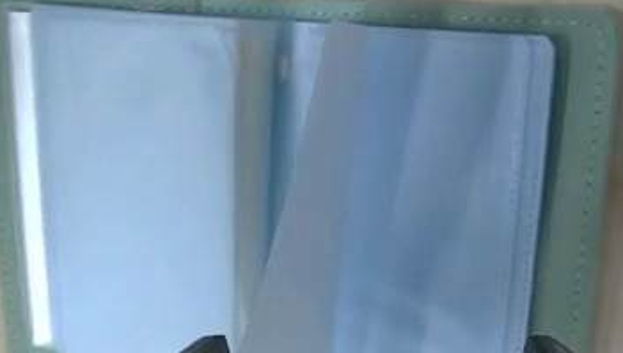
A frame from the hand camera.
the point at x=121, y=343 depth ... 22 cm
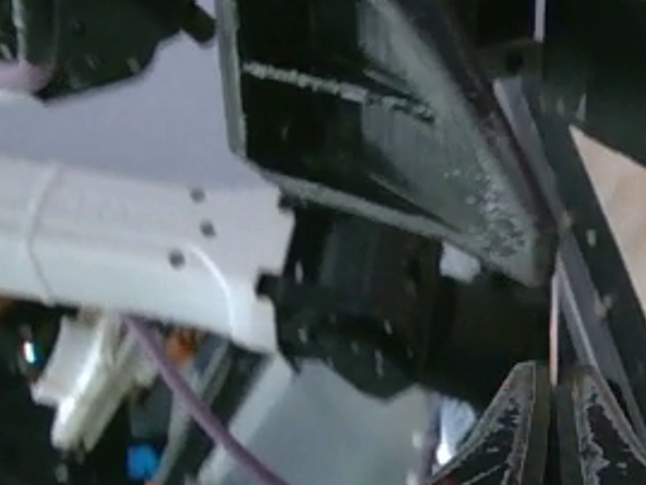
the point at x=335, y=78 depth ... 21 cm
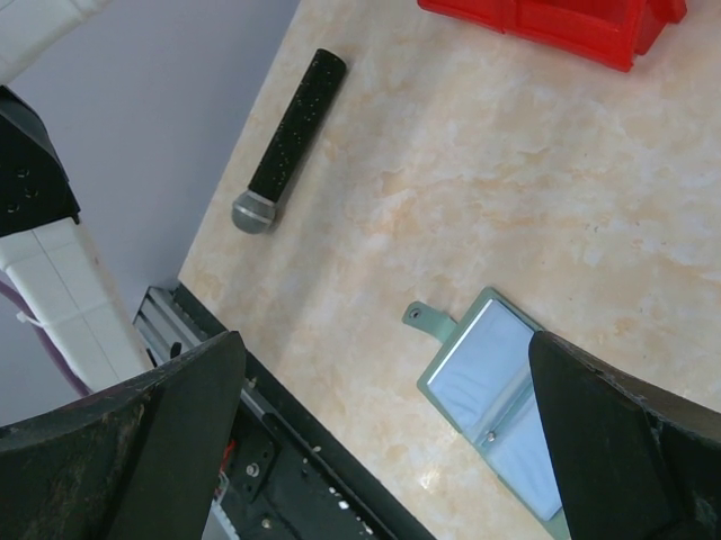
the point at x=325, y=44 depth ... 63 cm
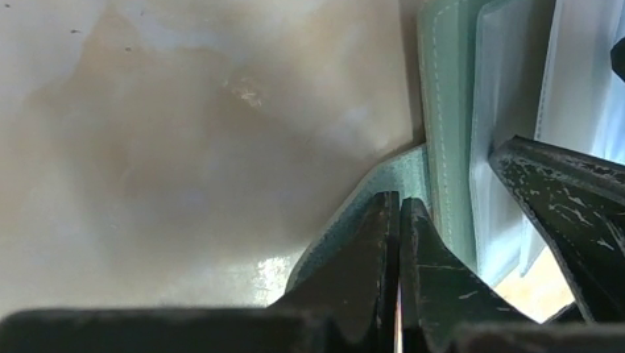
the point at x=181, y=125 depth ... 11 cm
